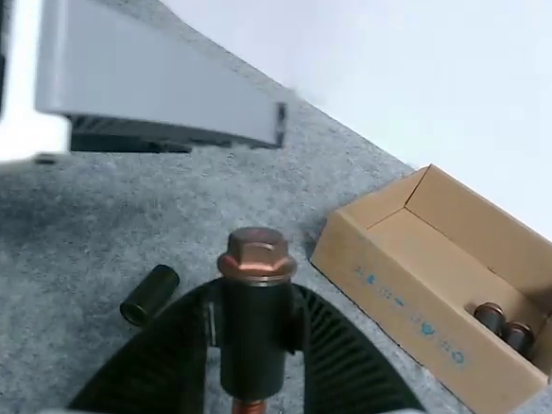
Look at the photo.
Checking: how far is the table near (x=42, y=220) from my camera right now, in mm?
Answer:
268
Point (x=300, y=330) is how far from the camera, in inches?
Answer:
4.3
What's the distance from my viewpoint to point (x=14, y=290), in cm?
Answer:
22.6
